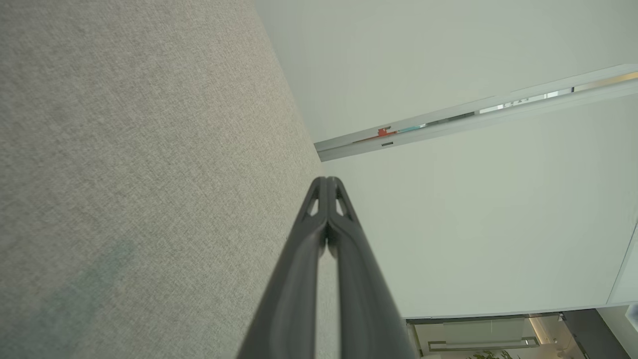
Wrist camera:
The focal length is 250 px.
In this picture, how far from the camera is the spot at 412,315? In millimeters, please. Number only.
=> 1167
In this picture, how far from the camera is the spot at 227,179? In millimeters, please. Number only.
=> 214
In this picture, how far from the camera is the spot at 453,234? In millimeters, please. Number only.
=> 891
In this picture, how far from the camera is the spot at 106,318? In millimeters, please. Number only.
=> 120
In this picture, how far from the camera is the spot at 523,195? In millimeters, please. Number only.
=> 763
In this picture, how far from the camera is the spot at 580,113? In millimeters, please. Number only.
=> 613
